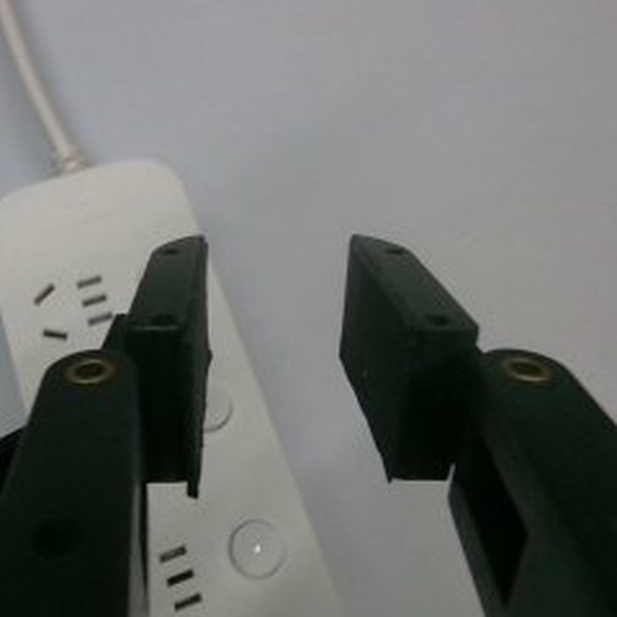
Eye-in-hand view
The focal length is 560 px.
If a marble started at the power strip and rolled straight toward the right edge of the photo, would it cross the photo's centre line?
yes
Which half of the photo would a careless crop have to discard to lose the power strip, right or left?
left
